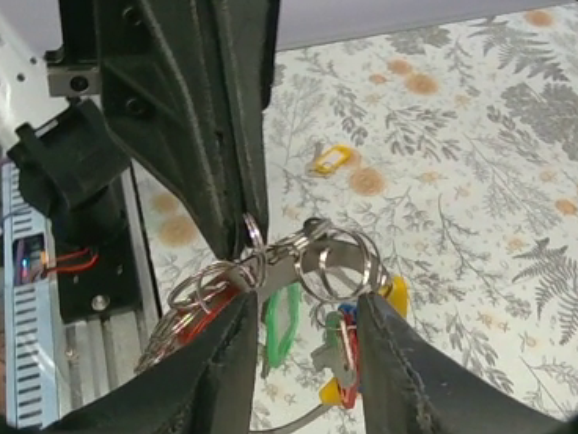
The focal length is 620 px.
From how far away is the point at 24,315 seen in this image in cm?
54.9

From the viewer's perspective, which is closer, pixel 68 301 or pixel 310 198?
pixel 68 301

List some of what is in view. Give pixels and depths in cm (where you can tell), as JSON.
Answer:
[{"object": "green tag", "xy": [283, 315]}, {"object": "loose yellow tag", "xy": [333, 158], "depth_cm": 67.2}, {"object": "red tag", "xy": [351, 386]}, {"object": "keyring", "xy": [313, 255]}]

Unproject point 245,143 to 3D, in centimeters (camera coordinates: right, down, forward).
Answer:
(-1.1, -1.9, 16.4)

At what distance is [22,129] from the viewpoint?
468 millimetres

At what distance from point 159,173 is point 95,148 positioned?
0.33 meters

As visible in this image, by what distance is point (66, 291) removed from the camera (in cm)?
55.5

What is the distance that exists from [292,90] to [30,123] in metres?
0.35

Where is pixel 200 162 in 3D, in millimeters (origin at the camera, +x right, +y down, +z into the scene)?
(-24, -14, 165)

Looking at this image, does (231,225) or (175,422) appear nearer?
(175,422)

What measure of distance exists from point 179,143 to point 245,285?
0.04 meters

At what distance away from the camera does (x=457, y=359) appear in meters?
0.52

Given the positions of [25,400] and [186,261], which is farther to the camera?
[186,261]

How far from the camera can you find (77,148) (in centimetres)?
49.0

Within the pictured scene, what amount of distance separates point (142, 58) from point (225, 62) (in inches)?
1.45

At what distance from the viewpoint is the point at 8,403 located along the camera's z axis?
499 millimetres

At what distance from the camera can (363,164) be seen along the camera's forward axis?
2.197 feet

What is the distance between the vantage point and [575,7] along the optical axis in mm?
870
